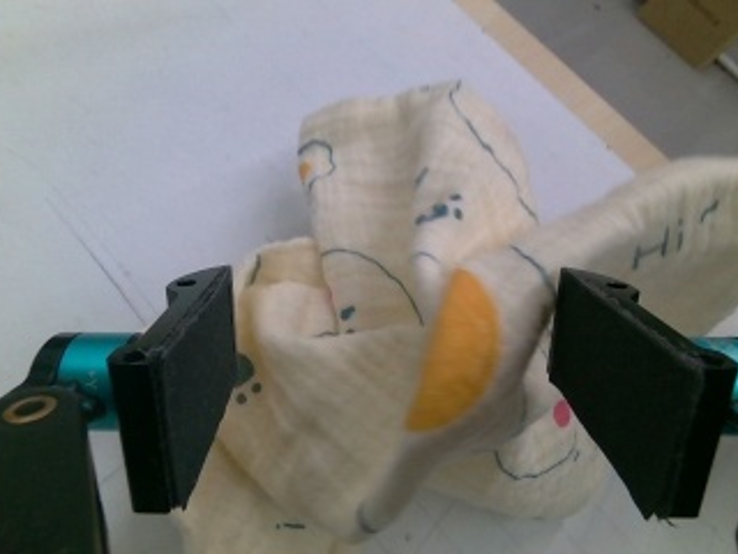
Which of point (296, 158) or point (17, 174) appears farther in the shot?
point (296, 158)

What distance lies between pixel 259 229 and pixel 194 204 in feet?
0.090

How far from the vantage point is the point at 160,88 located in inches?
8.68

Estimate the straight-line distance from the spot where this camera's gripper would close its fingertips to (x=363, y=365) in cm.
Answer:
1.4

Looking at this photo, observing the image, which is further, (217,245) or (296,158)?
(296,158)

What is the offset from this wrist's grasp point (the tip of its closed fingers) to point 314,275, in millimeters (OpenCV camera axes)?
(-20, -8, 30)

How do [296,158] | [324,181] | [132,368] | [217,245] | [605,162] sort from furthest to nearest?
[605,162], [296,158], [217,245], [324,181], [132,368]

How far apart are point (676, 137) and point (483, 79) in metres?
2.046

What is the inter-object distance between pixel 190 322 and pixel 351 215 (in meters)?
0.080

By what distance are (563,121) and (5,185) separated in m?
0.337

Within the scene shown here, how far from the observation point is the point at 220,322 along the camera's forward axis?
0.090 m

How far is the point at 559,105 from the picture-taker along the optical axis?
1.212 feet

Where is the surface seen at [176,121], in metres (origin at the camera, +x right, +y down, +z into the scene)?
(-0.085, -0.068, 0.215)

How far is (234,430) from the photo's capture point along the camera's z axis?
12.8 centimetres

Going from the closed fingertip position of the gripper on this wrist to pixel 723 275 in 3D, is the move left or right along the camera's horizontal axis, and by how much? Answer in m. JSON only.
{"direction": "right", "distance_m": 0.076}

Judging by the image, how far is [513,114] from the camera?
0.336 m

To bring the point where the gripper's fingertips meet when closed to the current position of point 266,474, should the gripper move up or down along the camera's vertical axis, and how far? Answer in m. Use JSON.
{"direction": "down", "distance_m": 0.042}

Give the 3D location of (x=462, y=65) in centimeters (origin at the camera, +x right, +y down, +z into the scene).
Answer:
(6.3, -14.3, 34.2)

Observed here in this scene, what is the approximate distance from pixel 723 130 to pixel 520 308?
2.697 metres

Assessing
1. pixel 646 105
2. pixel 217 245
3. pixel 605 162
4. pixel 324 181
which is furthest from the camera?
pixel 646 105

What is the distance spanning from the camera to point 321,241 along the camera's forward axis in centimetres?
14.4

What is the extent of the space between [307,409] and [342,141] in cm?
9.4

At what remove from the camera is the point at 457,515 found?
0.178 metres

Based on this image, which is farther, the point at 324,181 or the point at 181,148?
the point at 181,148

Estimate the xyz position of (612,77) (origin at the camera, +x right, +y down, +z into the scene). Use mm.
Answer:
(974, -802, 2046)

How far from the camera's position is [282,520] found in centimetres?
15.3

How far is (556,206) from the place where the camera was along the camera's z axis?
30.3cm
